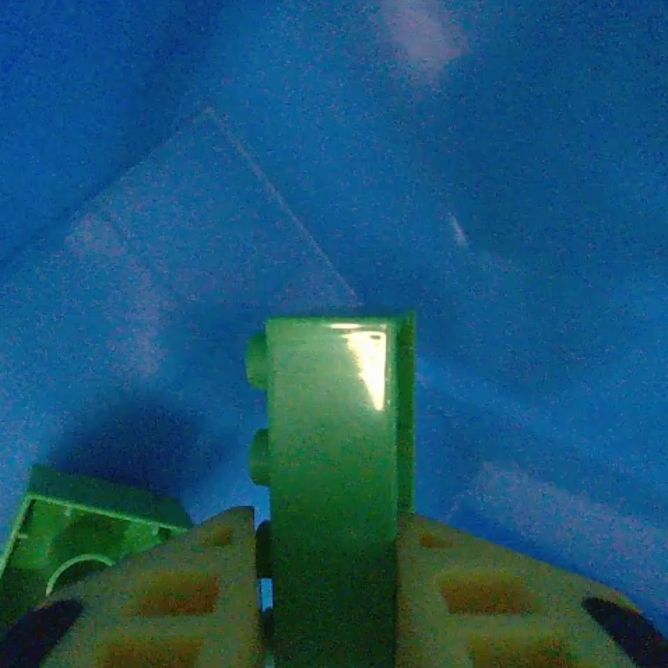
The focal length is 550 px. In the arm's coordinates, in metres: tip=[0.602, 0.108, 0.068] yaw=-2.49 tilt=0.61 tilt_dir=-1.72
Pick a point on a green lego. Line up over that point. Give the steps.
Green lego: pixel (340, 459)
Where the gripper would land: (328, 541)
Offset right in the image ≈ -0.005 m (measured in the arm's xy plane; from this camera angle, the point appears right of the landing spot)
Offset up in the image ≈ 0.018 m
Image right, in the arm's axes = (cos(yaw), sin(yaw)) = (cos(-2.49), sin(-2.49)) = (-0.795, -0.606)
Image up, in the arm's axes = (-sin(yaw), cos(yaw)) = (0.606, -0.795)
Move = offset right × image right + offset up × image up = -0.005 × (-0.795, -0.606) + 0.018 × (0.606, -0.795) = (0.015, -0.011) m
New position = tip + move = (0.602, 0.108) + (0.015, -0.011) = (0.617, 0.097) m
Distance to move = √(0.015² + (-0.011)²) = 0.019 m
Lined up already (within 0.02 m)? 0.019 < 0.02, so yes
